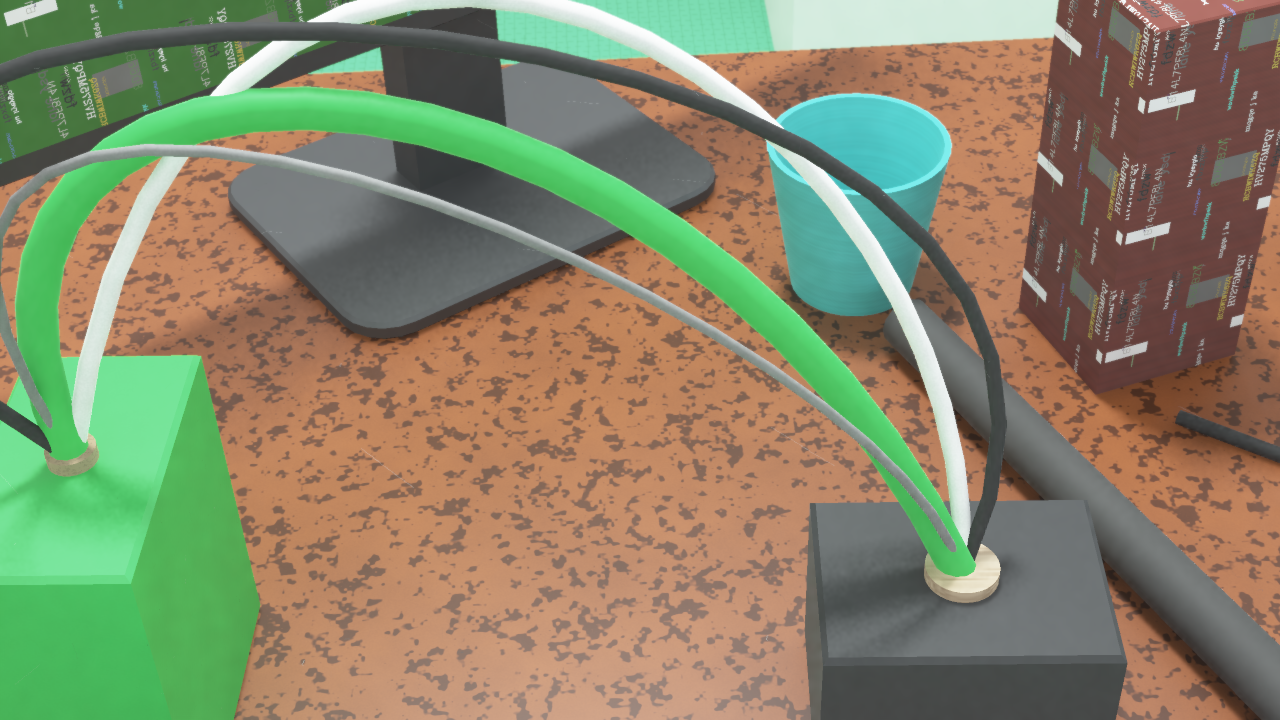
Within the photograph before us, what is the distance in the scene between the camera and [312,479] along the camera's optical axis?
0.808 m

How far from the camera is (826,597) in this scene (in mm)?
645

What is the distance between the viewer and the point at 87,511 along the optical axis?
601 mm

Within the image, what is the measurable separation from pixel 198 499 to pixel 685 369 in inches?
10.73

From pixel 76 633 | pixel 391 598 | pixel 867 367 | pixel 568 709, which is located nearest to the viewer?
pixel 76 633

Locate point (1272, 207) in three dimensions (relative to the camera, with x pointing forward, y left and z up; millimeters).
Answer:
(943, -325, 78)

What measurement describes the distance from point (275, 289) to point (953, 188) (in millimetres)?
354

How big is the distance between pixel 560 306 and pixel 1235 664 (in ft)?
1.194

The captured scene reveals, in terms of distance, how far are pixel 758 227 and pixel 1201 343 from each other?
0.754 ft

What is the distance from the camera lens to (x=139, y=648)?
598 millimetres

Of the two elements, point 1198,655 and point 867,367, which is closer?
point 1198,655

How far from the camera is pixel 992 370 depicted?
0.627 metres

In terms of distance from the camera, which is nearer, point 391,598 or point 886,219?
point 391,598

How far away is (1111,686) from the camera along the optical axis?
62.9 centimetres

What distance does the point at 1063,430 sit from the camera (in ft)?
2.684

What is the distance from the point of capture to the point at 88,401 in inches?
23.88

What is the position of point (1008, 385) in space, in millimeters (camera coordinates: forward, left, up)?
(807, -162, -11)
